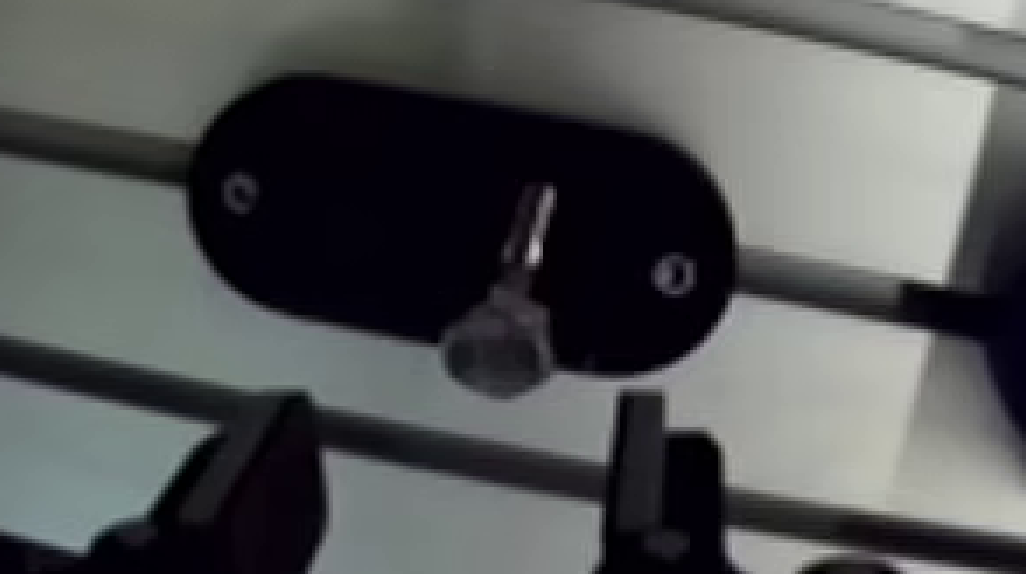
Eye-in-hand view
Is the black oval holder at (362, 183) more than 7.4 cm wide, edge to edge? No.
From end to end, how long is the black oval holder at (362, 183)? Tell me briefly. Probably 10.4 cm.
